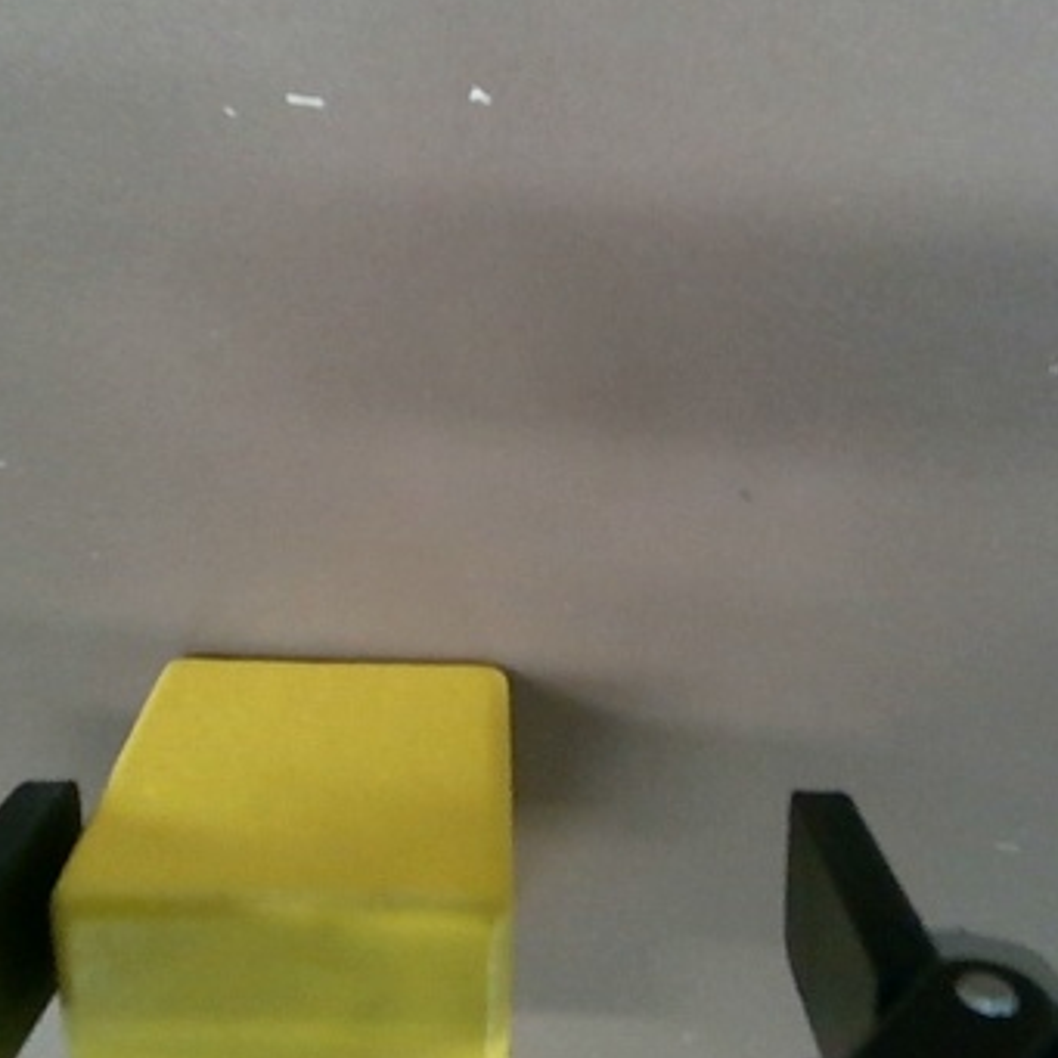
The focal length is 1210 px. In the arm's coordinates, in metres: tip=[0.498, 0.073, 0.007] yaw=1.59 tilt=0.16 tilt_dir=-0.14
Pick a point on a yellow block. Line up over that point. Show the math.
Yellow block: at (321, 876)
Spot straight below the gripper: (446, 820)
Gap right in the picture ≈ -0.011 m
Gap up in the picture ≈ 0.015 m, after correcting for the viewing angle (in raw pixels, the point is below the landing spot)
Picture right, in the arm's axes = (cos(yaw), sin(yaw)) = (cos(1.59), sin(1.59)) = (-0.019, 1.000)
Picture up, in the arm's axes = (-sin(yaw), cos(yaw)) = (-1.000, -0.019)
Move = gap right · picture right + gap up · picture up = -0.011 · (-0.019, 1.000) + 0.015 · (-1.000, -0.019) = (-0.015, -0.011) m
Target = tip + move = (0.498, 0.073) + (-0.015, -0.011) = (0.483, 0.062) m
Distance to move = √((-0.015)² + (-0.011)²) = 0.019 m
Lined up before the move (within 0.02 m)? 0.019 < 0.02, so yes
